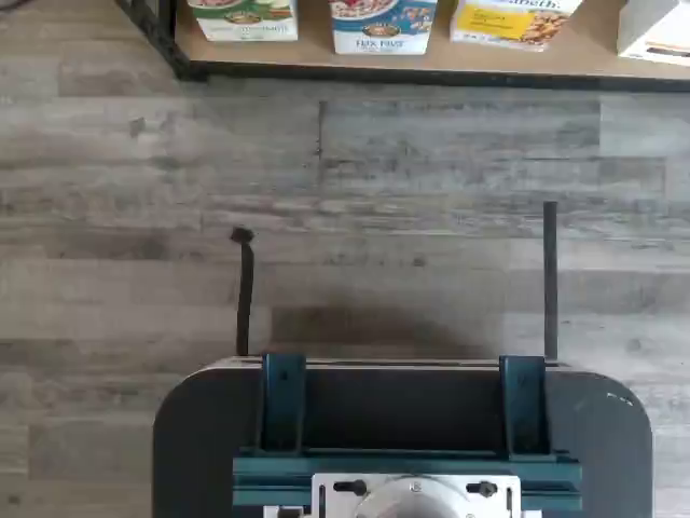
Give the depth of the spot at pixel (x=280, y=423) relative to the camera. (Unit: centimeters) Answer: 63.5 cm
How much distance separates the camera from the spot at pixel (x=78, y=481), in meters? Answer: 0.993 m
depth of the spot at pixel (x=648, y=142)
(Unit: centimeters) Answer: 98.9 cm
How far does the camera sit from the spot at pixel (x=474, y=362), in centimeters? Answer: 73.0 cm
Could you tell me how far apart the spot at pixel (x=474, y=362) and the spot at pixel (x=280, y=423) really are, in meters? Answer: 0.233 m
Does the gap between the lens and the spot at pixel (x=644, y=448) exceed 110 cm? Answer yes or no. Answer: No
